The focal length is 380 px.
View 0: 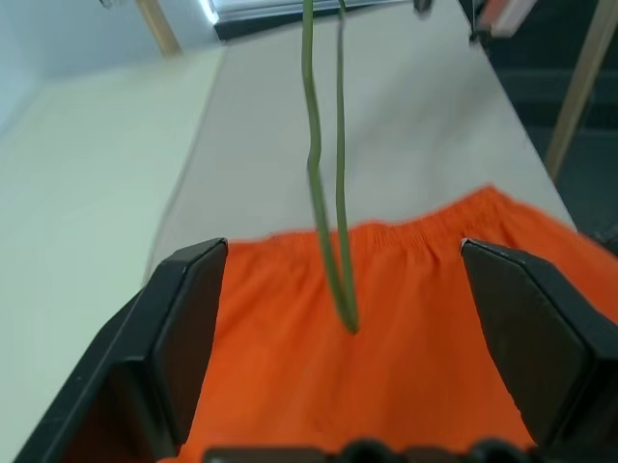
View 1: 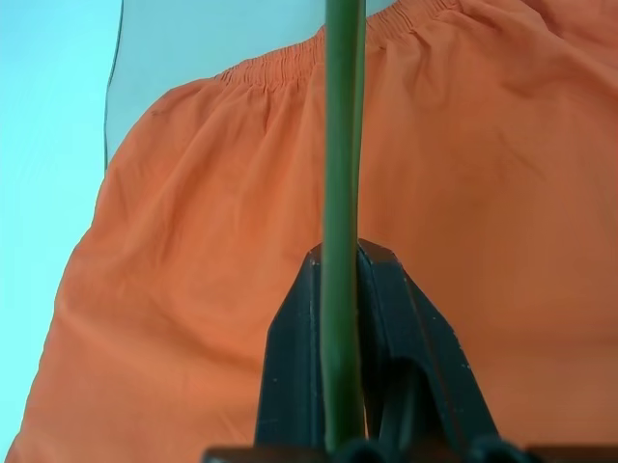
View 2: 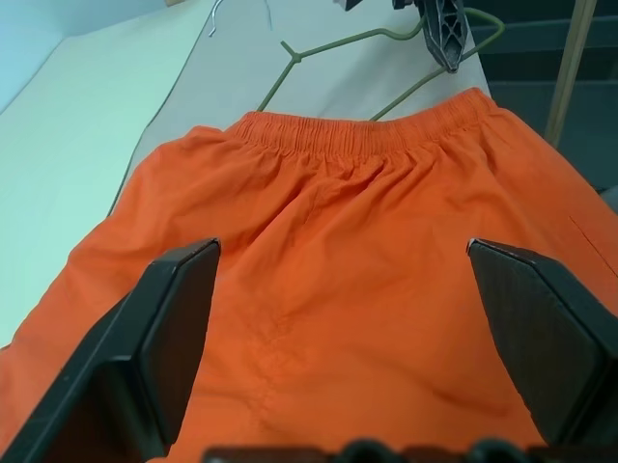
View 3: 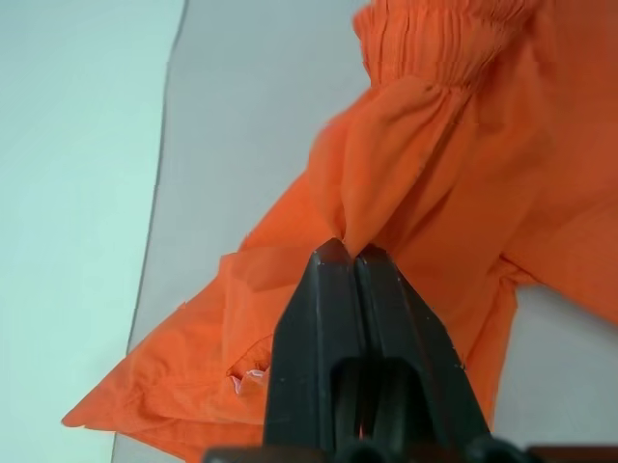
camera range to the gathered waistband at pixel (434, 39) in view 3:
0.10 m.
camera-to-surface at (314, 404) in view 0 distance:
0.24 m.
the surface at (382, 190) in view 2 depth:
0.27 m.
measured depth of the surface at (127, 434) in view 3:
0.20 m.
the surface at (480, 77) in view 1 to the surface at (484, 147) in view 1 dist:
0.04 m.
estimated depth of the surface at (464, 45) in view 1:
0.22 m.
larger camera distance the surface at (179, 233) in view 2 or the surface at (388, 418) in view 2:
The surface at (179, 233) in view 2.
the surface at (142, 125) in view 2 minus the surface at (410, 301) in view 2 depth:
0.27 m.
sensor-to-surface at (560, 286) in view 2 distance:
0.07 m.
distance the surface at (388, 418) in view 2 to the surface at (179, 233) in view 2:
0.19 m.
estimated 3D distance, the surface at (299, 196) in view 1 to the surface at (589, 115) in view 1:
0.15 m.
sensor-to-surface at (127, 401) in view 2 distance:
0.06 m.
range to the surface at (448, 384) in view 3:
0.06 m.
